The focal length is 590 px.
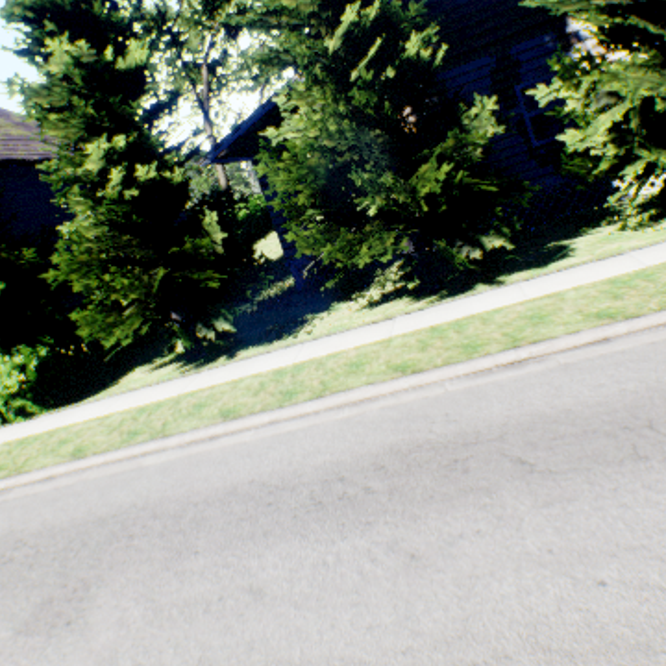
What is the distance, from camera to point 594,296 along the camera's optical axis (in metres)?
8.34

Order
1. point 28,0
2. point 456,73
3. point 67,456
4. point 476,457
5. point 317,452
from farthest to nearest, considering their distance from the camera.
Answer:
point 456,73 > point 28,0 > point 67,456 > point 317,452 > point 476,457

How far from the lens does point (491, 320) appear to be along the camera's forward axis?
29.1 ft

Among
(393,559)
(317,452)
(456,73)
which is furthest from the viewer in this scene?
(456,73)

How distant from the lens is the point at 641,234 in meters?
11.0

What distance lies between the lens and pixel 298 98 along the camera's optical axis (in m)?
10.8

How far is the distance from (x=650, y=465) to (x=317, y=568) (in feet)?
8.74

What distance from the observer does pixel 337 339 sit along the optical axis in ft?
35.6

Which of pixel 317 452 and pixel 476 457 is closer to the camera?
pixel 476 457

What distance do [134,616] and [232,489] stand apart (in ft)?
5.85

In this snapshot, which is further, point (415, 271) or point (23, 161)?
point (23, 161)

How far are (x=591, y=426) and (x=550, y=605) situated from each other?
2.09 metres

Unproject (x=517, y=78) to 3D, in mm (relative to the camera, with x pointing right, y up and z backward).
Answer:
(4549, 6287, -13829)

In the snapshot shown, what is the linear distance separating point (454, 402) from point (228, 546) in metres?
2.87

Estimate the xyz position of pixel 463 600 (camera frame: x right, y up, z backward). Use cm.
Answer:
(83, -166, -418)

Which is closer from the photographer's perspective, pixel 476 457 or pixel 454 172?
pixel 476 457

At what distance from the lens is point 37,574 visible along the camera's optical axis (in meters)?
6.54

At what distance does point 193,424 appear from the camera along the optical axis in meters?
9.06

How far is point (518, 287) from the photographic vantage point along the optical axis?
1004 centimetres

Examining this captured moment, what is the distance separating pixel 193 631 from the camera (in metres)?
4.83

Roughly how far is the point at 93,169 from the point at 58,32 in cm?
291

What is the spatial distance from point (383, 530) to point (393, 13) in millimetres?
8759

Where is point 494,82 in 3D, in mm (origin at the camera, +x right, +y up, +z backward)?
(4032, 6246, -13944)
